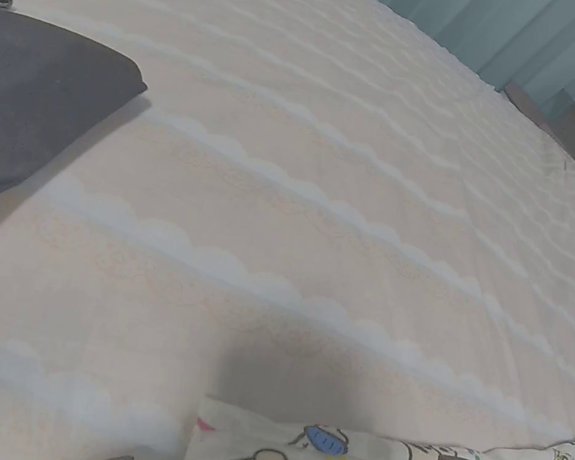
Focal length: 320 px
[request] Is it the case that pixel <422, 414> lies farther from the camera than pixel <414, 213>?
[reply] No.
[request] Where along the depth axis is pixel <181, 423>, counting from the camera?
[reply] 9.6cm.
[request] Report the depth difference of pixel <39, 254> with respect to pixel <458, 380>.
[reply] -5.2cm.
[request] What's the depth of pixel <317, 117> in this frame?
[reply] 25.7cm.
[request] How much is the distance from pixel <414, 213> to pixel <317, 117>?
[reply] 10.7cm.
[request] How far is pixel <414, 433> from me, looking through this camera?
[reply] 13.1cm.
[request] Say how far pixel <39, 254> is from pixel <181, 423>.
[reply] 9.2cm.
